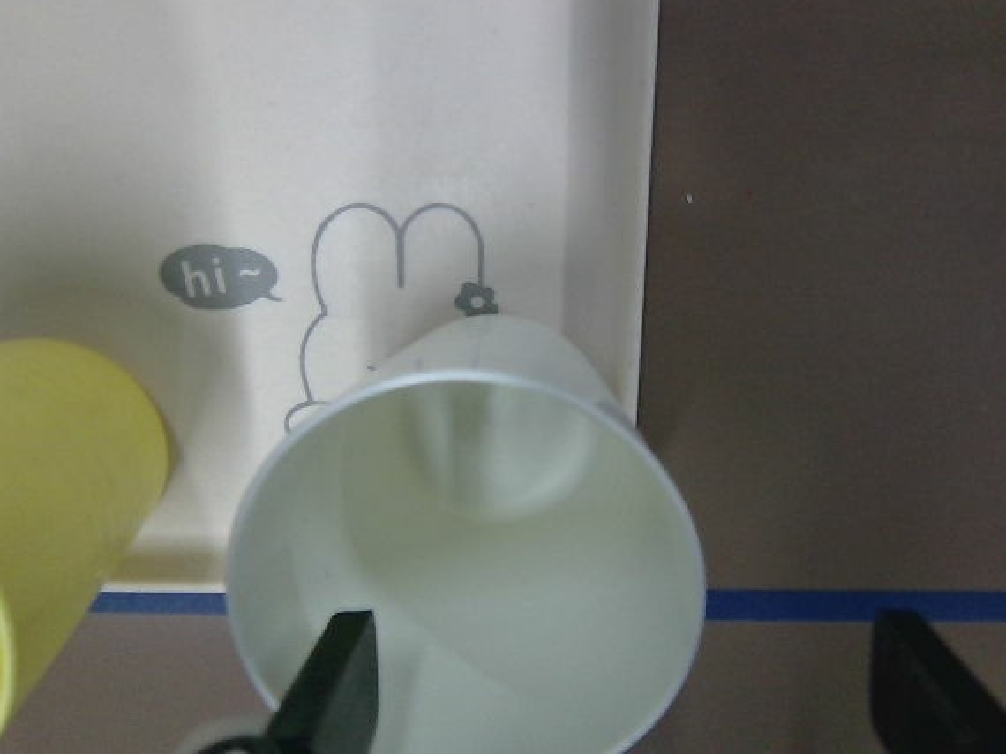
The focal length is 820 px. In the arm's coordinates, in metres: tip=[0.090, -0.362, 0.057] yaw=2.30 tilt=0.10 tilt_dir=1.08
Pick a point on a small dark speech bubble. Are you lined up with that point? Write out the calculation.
Small dark speech bubble: at (205, 276)
Spot straight below the gripper: (632, 627)
Gap right in the image ≈ -0.098 m
Gap up in the image ≈ 0.064 m
Image right, in the arm's axes = (cos(yaw), sin(yaw)) = (cos(2.30), sin(2.30)) = (-0.666, 0.746)
Image up, in the arm's axes = (-sin(yaw), cos(yaw)) = (-0.746, -0.666)
Move = gap right × image right + gap up × image up = -0.098 × (-0.666, 0.746) + 0.064 × (-0.746, -0.666) = (0.018, -0.116) m
New position = tip + move = (0.090, -0.362) + (0.018, -0.116) = (0.108, -0.478) m
Length of the move = √(0.018² + (-0.116)²) = 0.117 m
Lined up (within 0.02 m)? 0.117 ≥ 0.02, so no
